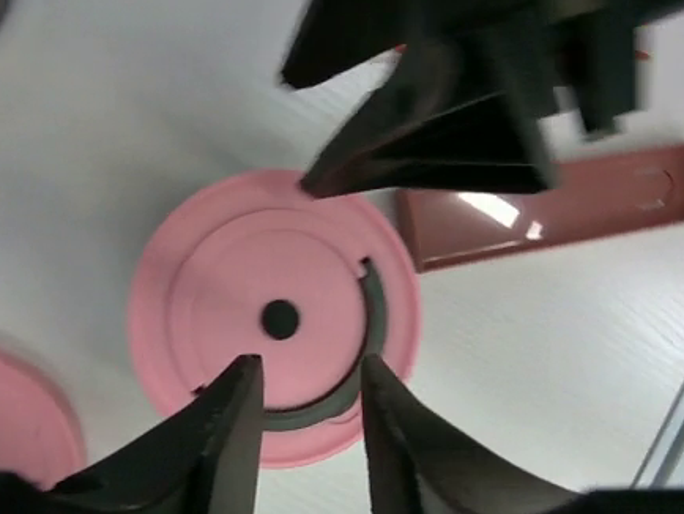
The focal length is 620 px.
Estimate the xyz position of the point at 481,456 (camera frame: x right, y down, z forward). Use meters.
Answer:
(0.020, 0.028, 0.087)

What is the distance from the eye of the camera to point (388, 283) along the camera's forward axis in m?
0.262

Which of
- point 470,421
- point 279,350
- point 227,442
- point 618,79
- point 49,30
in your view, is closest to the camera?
point 227,442

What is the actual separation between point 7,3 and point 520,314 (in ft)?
1.017

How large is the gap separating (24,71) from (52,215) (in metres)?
0.069

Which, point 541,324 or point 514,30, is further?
point 541,324

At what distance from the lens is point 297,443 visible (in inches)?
9.74

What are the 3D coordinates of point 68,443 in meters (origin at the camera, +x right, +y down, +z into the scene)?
(-0.127, 0.087, 0.274)

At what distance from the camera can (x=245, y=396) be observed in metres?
0.113

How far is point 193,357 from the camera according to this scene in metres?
0.237

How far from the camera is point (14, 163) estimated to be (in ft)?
0.938

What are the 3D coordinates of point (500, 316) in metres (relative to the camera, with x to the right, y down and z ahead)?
(0.091, 0.034, 0.360)

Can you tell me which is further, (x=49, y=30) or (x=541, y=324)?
(x=541, y=324)

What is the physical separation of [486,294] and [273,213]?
16.1 centimetres

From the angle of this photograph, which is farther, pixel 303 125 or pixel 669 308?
pixel 669 308

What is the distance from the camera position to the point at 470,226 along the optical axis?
13.85 inches

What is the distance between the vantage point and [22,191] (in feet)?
0.940

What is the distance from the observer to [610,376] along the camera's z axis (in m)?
0.382

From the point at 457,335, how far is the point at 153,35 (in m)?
0.227

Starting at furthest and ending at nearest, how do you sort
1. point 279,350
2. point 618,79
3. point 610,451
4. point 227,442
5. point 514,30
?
point 610,451 > point 279,350 > point 618,79 > point 514,30 > point 227,442

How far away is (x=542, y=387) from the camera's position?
36.8 centimetres

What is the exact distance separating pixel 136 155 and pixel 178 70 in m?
0.048

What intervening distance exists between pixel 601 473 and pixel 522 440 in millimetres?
61
